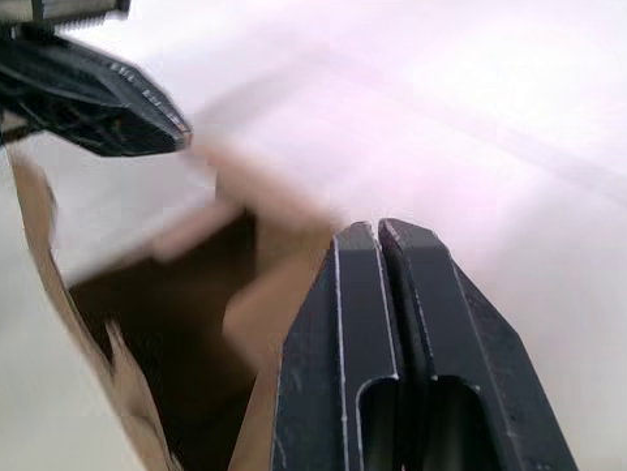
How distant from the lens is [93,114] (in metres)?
0.156

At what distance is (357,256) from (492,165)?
7.79 inches

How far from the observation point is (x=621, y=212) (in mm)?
219

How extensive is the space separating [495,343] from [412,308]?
0.037ft

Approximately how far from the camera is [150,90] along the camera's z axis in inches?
6.16

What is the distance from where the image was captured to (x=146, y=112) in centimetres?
15.0

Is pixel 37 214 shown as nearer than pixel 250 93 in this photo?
Yes

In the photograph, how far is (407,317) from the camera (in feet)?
0.225

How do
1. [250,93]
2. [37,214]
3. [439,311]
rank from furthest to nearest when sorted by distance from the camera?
[250,93] > [37,214] > [439,311]

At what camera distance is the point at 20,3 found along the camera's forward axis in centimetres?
16.2

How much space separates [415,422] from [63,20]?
183 mm

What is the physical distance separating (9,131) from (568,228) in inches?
8.76

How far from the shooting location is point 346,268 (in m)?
0.075

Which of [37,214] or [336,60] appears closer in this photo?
[37,214]

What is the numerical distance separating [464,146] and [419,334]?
0.725 ft

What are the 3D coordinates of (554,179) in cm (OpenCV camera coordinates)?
(11.5, -2.7, 23.9)

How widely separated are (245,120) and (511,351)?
0.280m

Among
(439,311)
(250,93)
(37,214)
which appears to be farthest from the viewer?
(250,93)

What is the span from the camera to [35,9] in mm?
167

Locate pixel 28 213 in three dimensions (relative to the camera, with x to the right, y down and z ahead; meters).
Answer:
(-0.082, -0.006, 0.149)

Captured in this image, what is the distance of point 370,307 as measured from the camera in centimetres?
6.8

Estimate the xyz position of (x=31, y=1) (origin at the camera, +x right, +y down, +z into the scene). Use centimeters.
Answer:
(-9.1, -7.5, 16.5)
